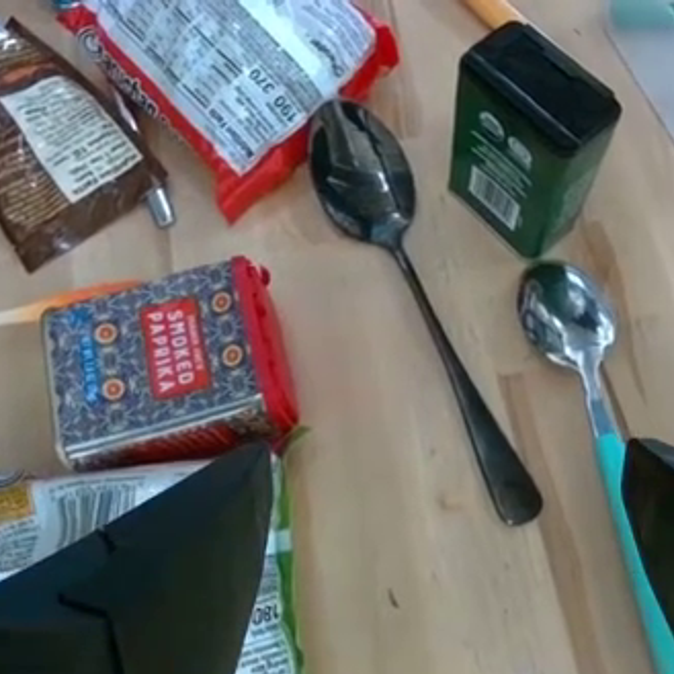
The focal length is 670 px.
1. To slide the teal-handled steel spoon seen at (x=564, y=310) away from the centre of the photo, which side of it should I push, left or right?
left
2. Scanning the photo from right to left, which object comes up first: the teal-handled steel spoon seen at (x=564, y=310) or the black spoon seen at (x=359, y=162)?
the teal-handled steel spoon
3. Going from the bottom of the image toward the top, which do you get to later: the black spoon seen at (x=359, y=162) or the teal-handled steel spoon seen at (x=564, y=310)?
the black spoon
